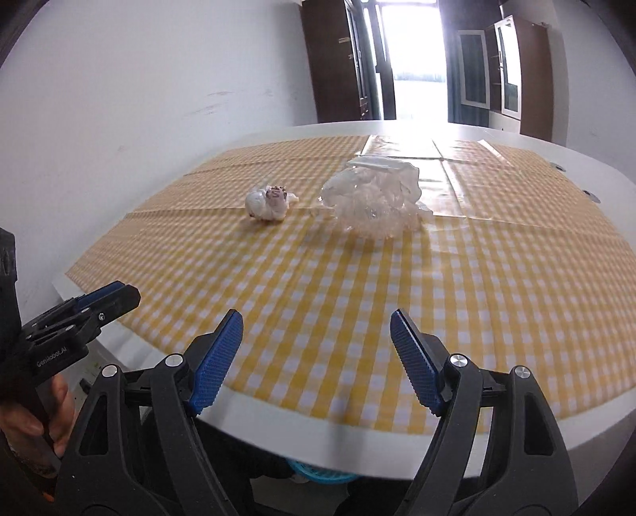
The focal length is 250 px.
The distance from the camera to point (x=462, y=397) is 5.5 centimeters.
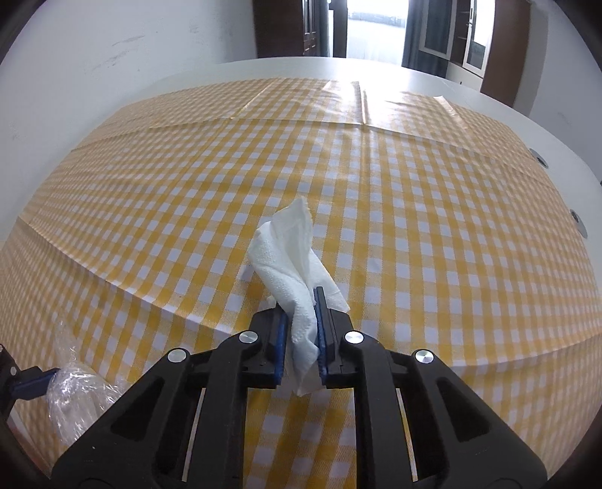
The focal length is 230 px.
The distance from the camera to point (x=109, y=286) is 14.6 centimeters.
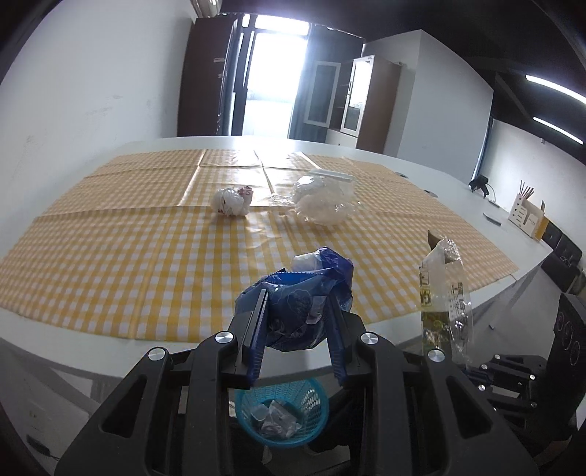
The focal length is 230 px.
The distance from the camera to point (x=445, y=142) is 226.4 centimeters.
